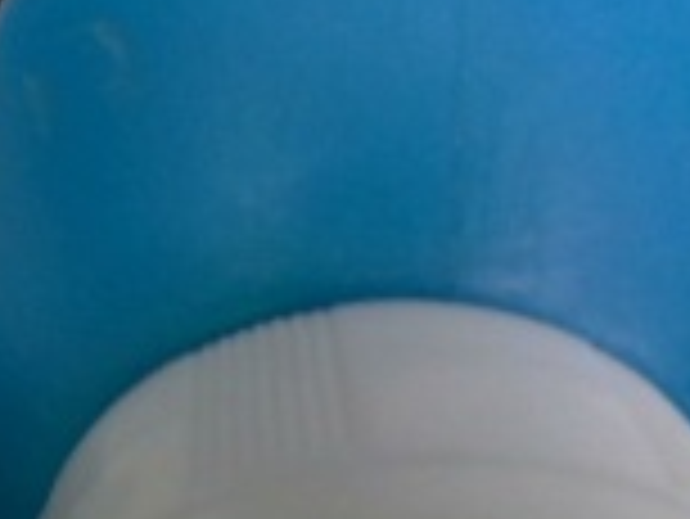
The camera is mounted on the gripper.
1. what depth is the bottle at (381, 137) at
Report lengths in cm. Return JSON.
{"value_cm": 7.7}
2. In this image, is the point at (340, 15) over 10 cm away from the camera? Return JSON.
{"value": false}
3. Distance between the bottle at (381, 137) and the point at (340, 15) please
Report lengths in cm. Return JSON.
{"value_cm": 1.0}
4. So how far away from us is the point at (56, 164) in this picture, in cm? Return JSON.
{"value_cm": 7.8}
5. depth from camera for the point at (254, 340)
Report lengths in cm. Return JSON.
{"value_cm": 7.2}
